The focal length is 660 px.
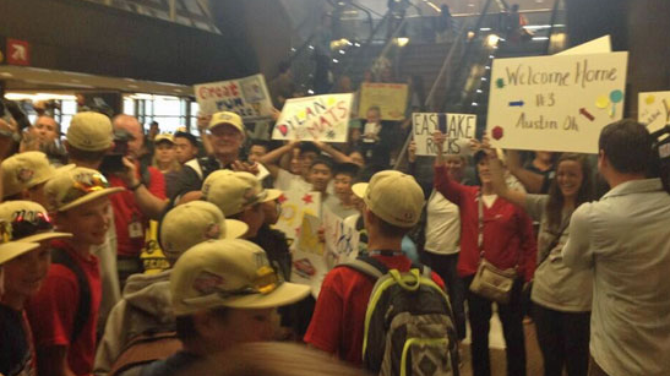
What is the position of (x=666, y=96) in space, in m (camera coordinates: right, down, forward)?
(1.91, -0.53, 3.81)

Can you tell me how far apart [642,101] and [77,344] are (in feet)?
10.9

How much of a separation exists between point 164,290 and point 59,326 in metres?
0.56

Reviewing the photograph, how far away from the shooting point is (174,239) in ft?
7.66

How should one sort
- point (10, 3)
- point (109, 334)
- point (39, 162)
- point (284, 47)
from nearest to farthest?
point (109, 334)
point (39, 162)
point (10, 3)
point (284, 47)

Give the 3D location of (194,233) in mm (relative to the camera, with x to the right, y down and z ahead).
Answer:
(-494, 159, 2333)

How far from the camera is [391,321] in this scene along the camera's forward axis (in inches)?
86.3

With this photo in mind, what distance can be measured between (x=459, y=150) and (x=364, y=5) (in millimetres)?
13630

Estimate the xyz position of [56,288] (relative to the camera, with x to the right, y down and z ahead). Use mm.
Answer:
(-1012, 366, 2427)

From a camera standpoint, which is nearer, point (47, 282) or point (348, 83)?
point (47, 282)

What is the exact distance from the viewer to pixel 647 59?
9469 mm

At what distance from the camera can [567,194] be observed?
4.04m

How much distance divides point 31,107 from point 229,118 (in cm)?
865

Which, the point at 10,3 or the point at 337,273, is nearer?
the point at 337,273

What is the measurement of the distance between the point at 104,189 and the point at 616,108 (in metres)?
2.71

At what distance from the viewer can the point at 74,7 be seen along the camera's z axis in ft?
37.2

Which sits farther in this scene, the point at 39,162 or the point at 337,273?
the point at 39,162

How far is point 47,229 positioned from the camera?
235cm

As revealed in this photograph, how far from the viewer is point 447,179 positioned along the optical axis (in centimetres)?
472

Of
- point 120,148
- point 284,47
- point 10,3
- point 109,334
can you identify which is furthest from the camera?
point 284,47

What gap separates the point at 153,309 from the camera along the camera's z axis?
211 centimetres

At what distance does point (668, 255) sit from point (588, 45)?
182 cm

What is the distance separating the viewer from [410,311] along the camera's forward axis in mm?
2200
